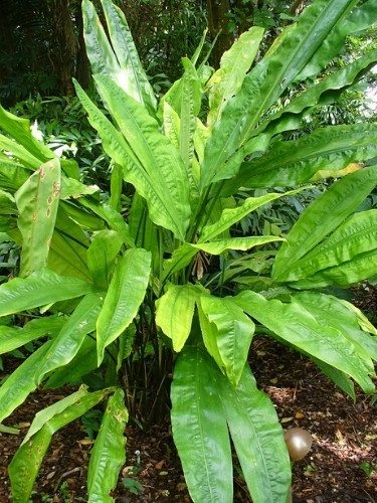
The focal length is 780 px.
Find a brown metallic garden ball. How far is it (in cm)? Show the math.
Pixel: (298, 443)
Edges: (297, 428), (299, 460)
Apparent span = sqrt((299 - 297)^2 + (460 - 428)^2) = 32 px
Actual span ≈ 8.4 cm
Depth = focal length * actual span / apparent span = 780 * 8.4 / 32 = 204.8 cm
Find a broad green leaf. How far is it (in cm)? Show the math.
Pixel: (150, 152)
Edges: (102, 75), (186, 226)
Apparent span = sqrt((186 - 102)^2 + (226 - 75)^2) = 173 px
Actual span ≈ 48.2 cm
Depth = focal length * actual span / apparent span = 780 * 48.2 / 173 = 217.3 cm
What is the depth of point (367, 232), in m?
2.187
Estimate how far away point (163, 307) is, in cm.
201.0
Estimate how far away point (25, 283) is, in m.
1.972
